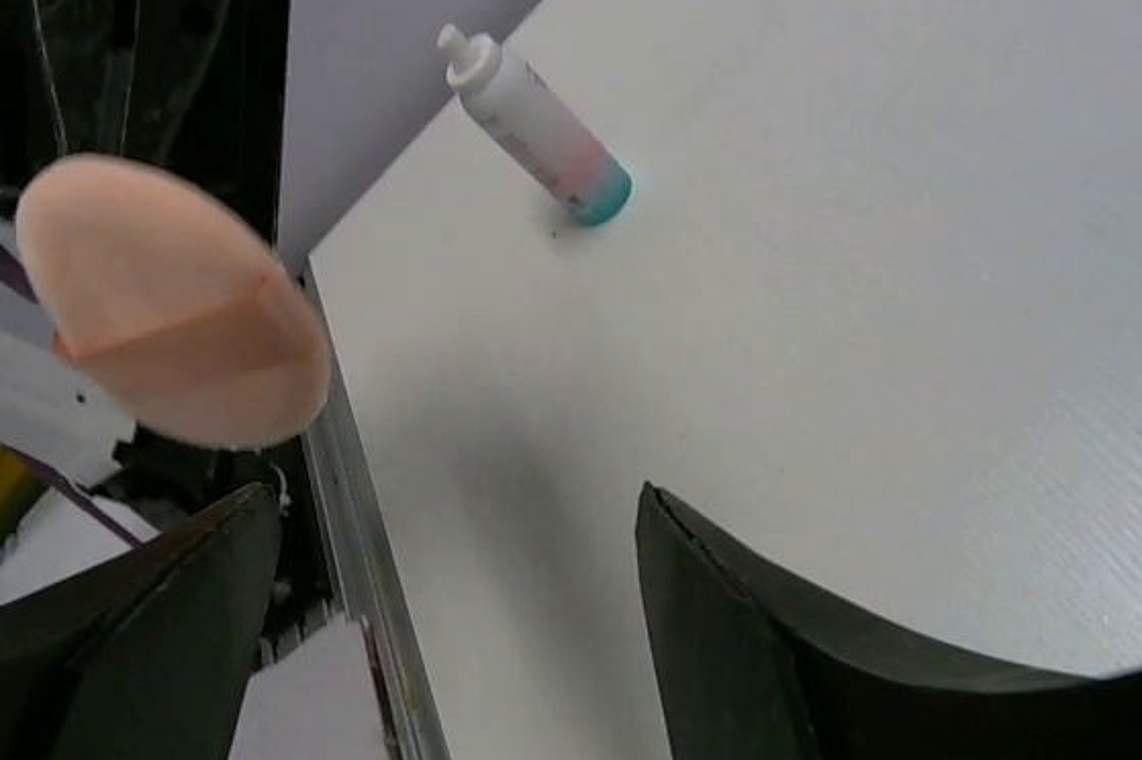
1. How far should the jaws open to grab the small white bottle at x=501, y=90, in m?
0.043 m
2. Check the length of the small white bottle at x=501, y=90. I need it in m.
0.154 m
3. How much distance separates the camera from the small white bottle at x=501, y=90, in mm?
452 mm
